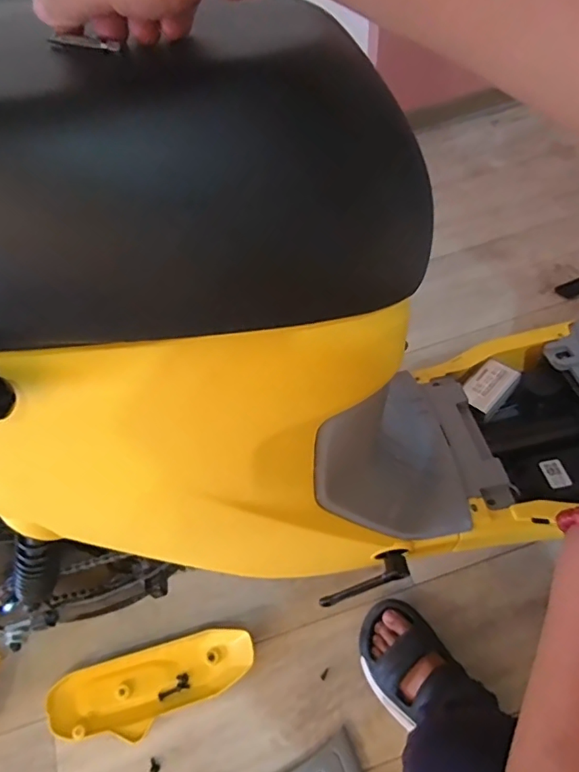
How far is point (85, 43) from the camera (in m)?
0.253
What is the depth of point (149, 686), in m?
0.733
